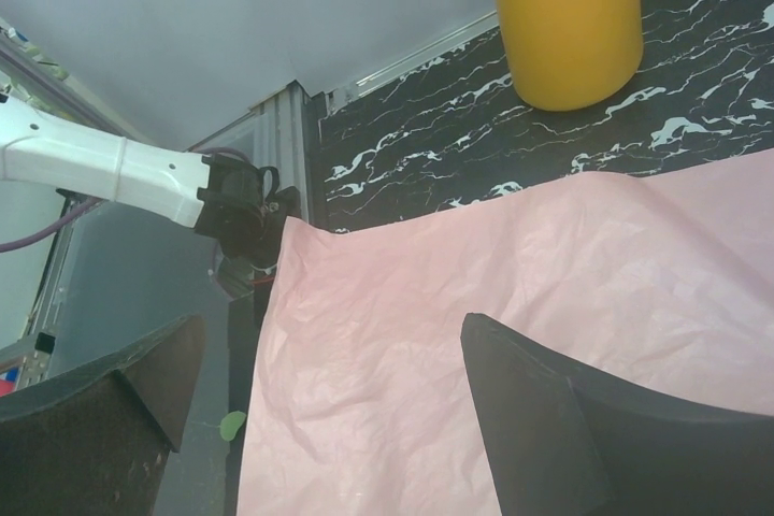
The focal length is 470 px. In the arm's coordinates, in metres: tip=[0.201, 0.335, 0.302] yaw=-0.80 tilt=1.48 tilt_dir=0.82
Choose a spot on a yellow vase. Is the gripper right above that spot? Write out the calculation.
Yellow vase: at (570, 38)
Spot straight below the gripper: (504, 465)
Gap right in the image ~ 0.142 m
Gap up in the image ~ 0.315 m
Image right, in the arm's axes = (cos(yaw), sin(yaw)) = (cos(-0.80), sin(-0.80)) = (0.697, -0.717)
Image up, in the arm's axes = (-sin(yaw), cos(yaw)) = (0.717, 0.697)
Move = gap right * image right + gap up * image up = 0.142 * (0.697, -0.717) + 0.315 * (0.717, 0.697) = (0.325, 0.118) m
Target = tip + move = (0.201, 0.335) + (0.325, 0.118) = (0.526, 0.453) m
Distance to move = sqrt(0.325**2 + 0.118**2) = 0.346 m
Lined up (within 0.02 m)? 0.346 >= 0.02, so no
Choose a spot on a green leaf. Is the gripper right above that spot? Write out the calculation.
Green leaf: at (231, 424)
Spot straight below the gripper: (504, 465)
Gap right in the image ~ -0.279 m
Gap up in the image ~ 0.070 m
Image right, in the arm's axes = (cos(yaw), sin(yaw)) = (cos(-0.80), sin(-0.80)) = (0.697, -0.717)
Image up, in the arm's axes = (-sin(yaw), cos(yaw)) = (0.717, 0.697)
Move = gap right * image right + gap up * image up = -0.279 * (0.697, -0.717) + 0.070 * (0.717, 0.697) = (-0.144, 0.249) m
Target = tip + move = (0.201, 0.335) + (-0.144, 0.249) = (0.057, 0.584) m
Distance to move = sqrt((-0.144)**2 + 0.249**2) = 0.288 m
Lined up (within 0.02 m)? 0.288 >= 0.02, so no
